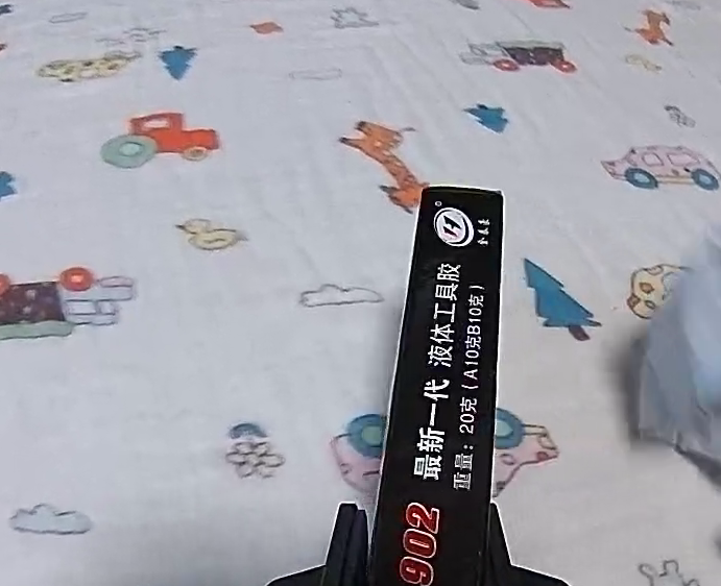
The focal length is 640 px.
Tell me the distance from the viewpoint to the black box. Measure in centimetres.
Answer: Estimated at 10.5cm.
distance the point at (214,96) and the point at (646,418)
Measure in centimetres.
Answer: They're about 20.4cm apart.
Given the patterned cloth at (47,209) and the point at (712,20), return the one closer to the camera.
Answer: The patterned cloth at (47,209) is in front.
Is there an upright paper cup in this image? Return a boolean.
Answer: false
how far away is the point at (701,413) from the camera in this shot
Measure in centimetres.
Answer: About 14.2cm from the camera.
